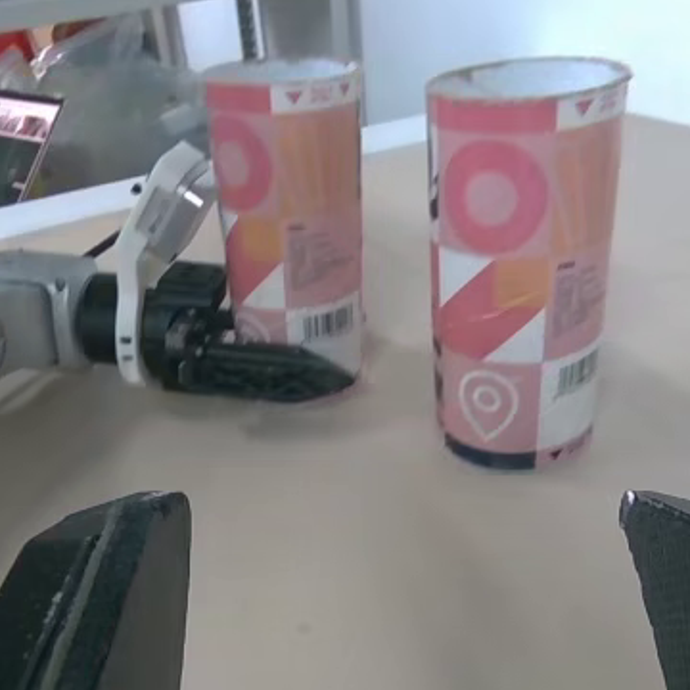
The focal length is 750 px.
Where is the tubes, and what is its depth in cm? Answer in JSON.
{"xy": [522, 253], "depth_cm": 25.8}
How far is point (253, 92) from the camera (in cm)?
29.3
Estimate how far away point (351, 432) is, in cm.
33.8
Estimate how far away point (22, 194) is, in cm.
82.6
